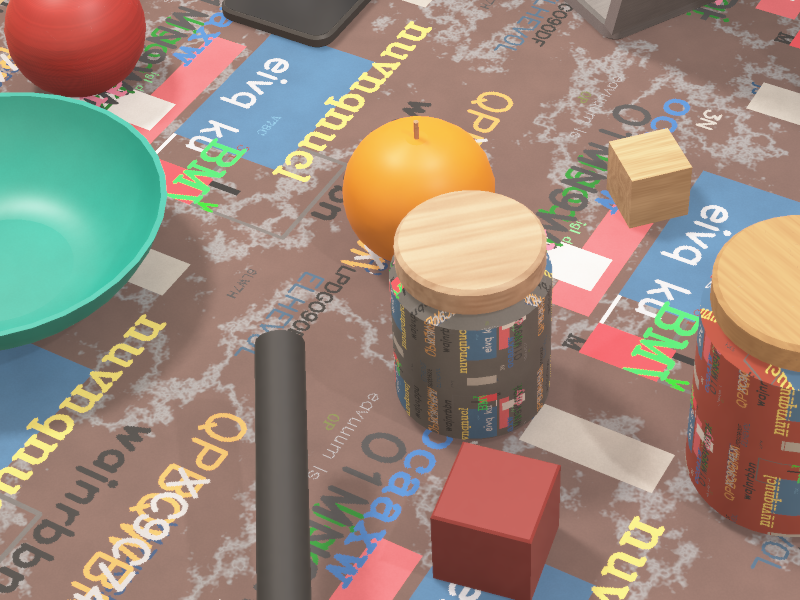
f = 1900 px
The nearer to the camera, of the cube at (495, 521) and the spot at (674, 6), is the cube at (495, 521).
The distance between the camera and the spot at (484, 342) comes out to 81.4 cm.
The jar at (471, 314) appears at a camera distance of 80.8 cm.
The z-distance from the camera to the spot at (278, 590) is 74.7 cm.
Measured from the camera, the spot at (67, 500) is 85.1 cm away.
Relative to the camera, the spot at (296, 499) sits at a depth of 77.2 cm.
